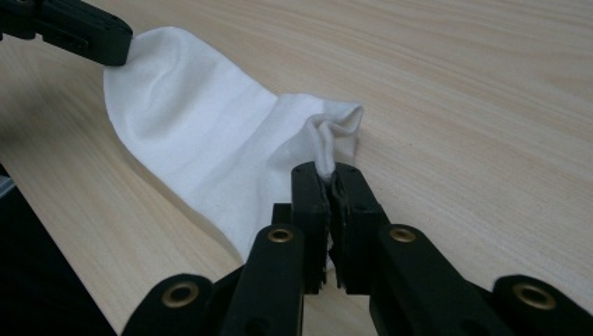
Q: Give me the range from the camera to the point at column 38, row 202. Tell me briefly.
A: About 18.9 centimetres from the camera.
Q: In this photo, does the point at column 160, row 245 lie less than 7.1 centimetres from the point the shot was taken from? (Y/N)
A: N.
Q: What distance separates the point at column 420, row 14 from the camera? Tell me briefly.
A: 21.4 centimetres or so.
Q: Where along the depth axis is the point at column 526, row 41, counting from the camera? Tell me briefly.
A: 18.6 centimetres or so.
Q: Compare the depth of the point at column 537, row 83 and the point at column 351, row 39. Which is farther? Answer in a sentence.
A: The point at column 351, row 39 is farther.
Q: Quick one: depth of the point at column 548, row 62? Answer in a sentence.
A: That's 17.6 centimetres.
Q: Give me the direct distance from the point at column 38, row 202 to the point at column 351, row 39. Tell me briefly.
A: approx 23.1 centimetres
Q: Work out how far the point at column 420, row 14 is from the point at column 526, row 41. Tell me briefly.
A: Estimated: 6.8 centimetres.
